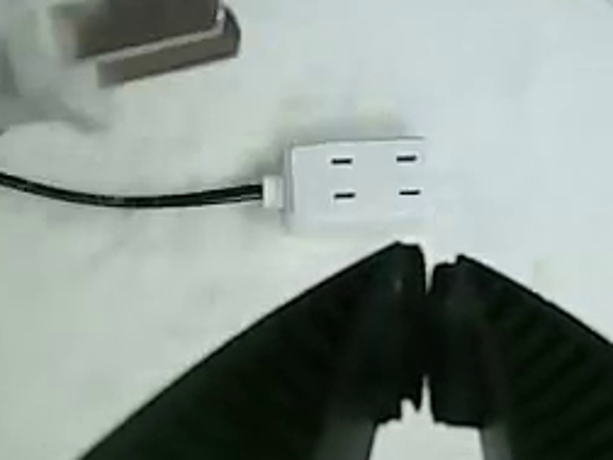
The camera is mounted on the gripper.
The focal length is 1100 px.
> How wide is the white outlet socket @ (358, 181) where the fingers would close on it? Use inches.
~1.3 in
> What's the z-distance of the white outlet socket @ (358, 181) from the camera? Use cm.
~39.1 cm
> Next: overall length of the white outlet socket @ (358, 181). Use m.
~0.057 m
